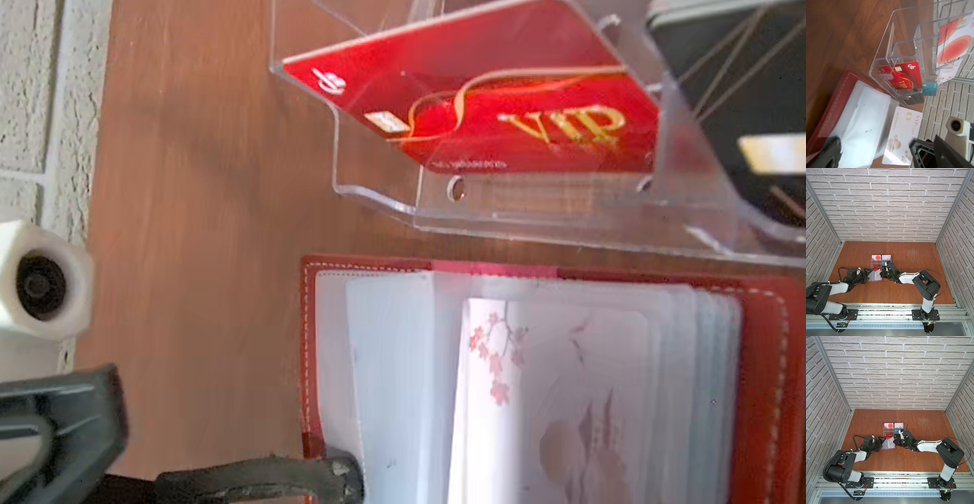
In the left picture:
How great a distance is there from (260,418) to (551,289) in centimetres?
16.8

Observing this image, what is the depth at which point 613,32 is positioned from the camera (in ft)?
0.34

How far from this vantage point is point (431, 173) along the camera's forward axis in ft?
0.66

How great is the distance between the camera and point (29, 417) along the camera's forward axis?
128mm

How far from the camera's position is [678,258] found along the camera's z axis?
13.3 cm

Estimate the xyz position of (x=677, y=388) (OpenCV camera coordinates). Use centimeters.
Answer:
(5.0, 2.3, 11.4)

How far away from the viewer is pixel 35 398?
0.13 m

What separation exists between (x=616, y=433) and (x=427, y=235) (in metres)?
0.09

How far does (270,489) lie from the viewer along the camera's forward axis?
0.21 m

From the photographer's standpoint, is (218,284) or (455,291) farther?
(218,284)

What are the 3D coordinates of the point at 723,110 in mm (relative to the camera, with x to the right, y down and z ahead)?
(48, -19, 95)

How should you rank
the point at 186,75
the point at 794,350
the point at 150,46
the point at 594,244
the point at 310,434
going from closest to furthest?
the point at 794,350
the point at 594,244
the point at 310,434
the point at 186,75
the point at 150,46

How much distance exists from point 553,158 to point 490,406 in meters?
0.06

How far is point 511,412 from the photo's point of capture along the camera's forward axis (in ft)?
0.47

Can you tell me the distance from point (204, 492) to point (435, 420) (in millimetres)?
101

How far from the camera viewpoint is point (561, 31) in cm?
10.7

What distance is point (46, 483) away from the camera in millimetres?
124

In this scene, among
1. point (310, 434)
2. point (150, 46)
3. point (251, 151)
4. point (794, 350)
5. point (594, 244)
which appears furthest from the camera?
point (150, 46)

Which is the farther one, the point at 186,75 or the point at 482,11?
the point at 186,75

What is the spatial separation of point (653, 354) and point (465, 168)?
80 millimetres

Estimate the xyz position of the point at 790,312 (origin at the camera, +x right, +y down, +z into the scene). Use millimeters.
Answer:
(69, 10, 110)

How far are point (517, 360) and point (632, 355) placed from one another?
1.20 inches

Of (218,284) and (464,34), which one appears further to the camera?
(218,284)
